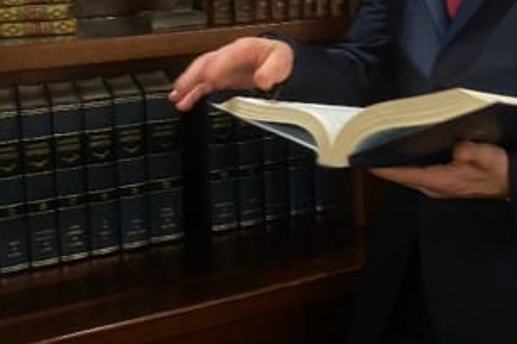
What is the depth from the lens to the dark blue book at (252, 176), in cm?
174.8
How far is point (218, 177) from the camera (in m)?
1.720
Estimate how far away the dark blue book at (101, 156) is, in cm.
160.6
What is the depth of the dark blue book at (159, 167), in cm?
166.5
